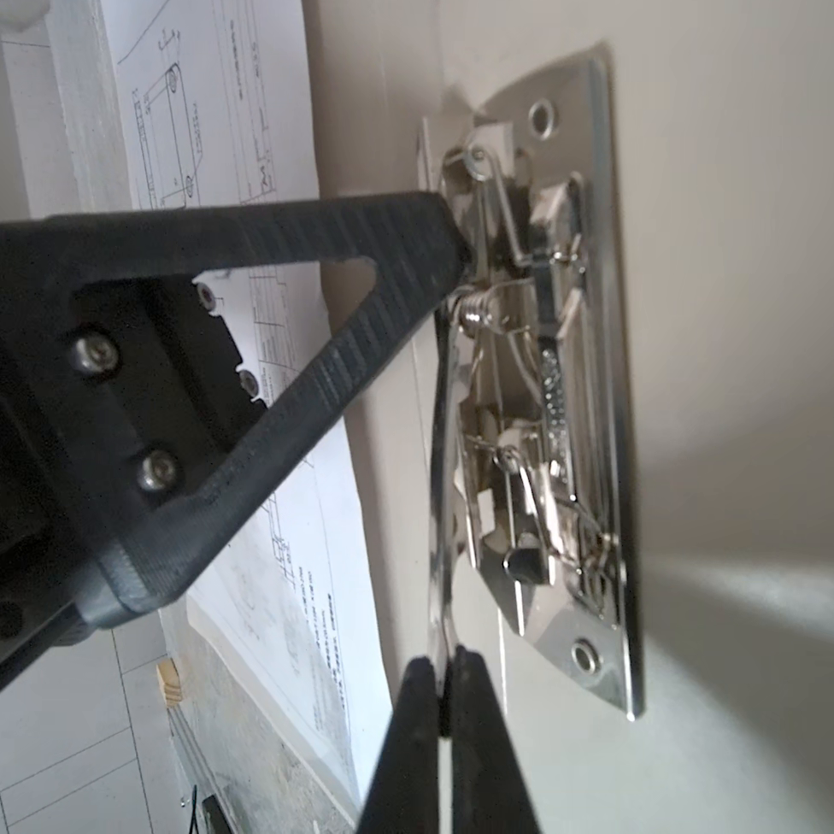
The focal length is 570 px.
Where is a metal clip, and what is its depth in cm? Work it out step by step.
Position in the image: (538, 468)
Endpoints: (515, 84), (540, 651)
Span in pixels = sqrt((540 - 515)^2 + (651 - 84)^2) = 568 px
Actual span: about 9.8 cm
Distance from the camera = focal length * actual span / span in pixels = 570 * 9.8 / 568 = 9.8 cm
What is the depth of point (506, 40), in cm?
9.2
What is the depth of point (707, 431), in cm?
7.9
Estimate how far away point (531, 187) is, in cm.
9.4
